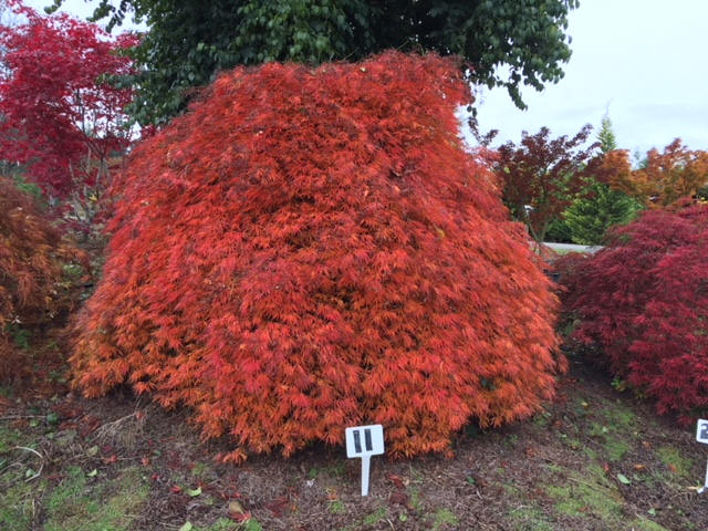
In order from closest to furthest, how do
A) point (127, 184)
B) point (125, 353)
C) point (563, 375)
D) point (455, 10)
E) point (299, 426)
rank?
1. point (299, 426)
2. point (125, 353)
3. point (127, 184)
4. point (563, 375)
5. point (455, 10)

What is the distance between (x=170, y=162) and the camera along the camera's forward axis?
12.9ft

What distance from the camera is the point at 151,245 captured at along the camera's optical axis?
12.1 ft

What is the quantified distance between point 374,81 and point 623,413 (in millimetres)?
3717

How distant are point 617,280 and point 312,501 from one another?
357 cm

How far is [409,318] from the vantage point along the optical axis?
10.7 feet

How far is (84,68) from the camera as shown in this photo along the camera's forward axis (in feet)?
22.9

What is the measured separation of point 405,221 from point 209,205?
1.38 meters

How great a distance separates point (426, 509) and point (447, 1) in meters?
6.08

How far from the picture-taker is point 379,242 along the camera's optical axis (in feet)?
10.8

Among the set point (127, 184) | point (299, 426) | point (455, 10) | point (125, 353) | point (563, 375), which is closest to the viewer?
point (299, 426)

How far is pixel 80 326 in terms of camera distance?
4000 millimetres

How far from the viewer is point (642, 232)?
4.90m

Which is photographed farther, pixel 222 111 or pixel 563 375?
pixel 563 375

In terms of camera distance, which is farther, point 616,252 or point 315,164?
point 616,252

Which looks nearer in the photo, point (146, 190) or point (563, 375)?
point (146, 190)

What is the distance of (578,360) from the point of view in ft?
19.5

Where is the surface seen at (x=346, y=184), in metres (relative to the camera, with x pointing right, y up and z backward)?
(-0.05, 0.54, -3.40)

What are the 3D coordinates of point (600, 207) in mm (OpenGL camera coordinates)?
(8685, 2049, -17891)

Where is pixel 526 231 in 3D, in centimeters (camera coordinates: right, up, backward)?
(149, 29, -439)

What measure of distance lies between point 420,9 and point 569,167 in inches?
164

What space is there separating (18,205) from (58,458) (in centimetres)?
241

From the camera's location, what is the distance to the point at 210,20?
646 cm
